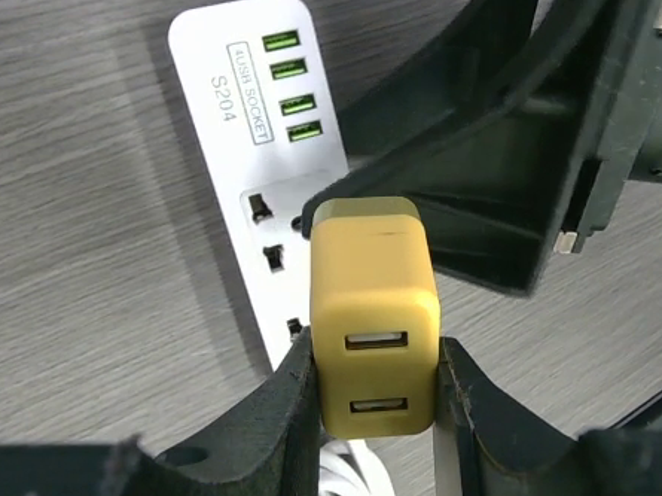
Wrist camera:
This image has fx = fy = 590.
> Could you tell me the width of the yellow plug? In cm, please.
2.5 cm
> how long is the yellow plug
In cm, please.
5.4 cm
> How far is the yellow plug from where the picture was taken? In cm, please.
11.2 cm
